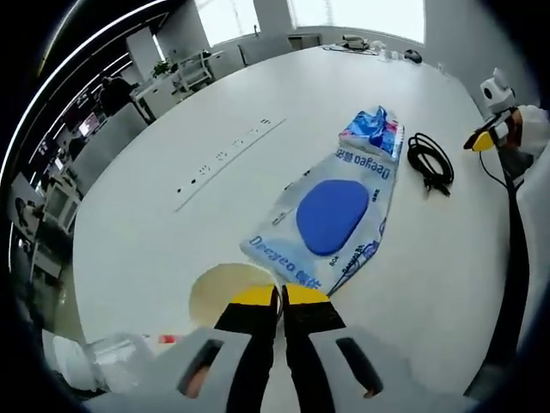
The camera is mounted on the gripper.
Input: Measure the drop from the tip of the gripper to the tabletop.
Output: 7.0 cm
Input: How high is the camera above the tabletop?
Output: 19.9 cm
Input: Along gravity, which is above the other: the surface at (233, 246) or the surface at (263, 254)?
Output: the surface at (263, 254)
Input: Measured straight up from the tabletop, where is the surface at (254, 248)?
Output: 2.4 cm
